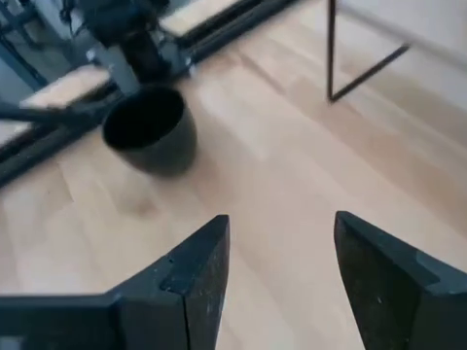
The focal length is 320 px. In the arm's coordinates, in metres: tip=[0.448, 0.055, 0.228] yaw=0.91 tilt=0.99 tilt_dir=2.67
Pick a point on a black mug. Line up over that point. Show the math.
Black mug: at (148, 127)
Where the gripper would land: (330, 330)
Gap right in the image ≈ -0.206 m
Gap up in the image ≈ 0.247 m
Image right, in the arm's axes = (cos(yaw), sin(yaw)) = (cos(0.91), sin(0.91)) = (0.614, 0.790)
Image up, in the arm's axes = (-sin(yaw), cos(yaw)) = (-0.790, 0.614)
Move = gap right × image right + gap up × image up = -0.206 × (0.614, 0.790) + 0.247 × (-0.790, 0.614) = (-0.322, -0.011) m
Goal = tip + move = (0.448, 0.055) + (-0.322, -0.011) = (0.126, 0.044) m
Length of the move = √((-0.322)² + (-0.011)²) = 0.322 m
Already lined up (within 0.02 m)? 0.322 ≥ 0.02, so no
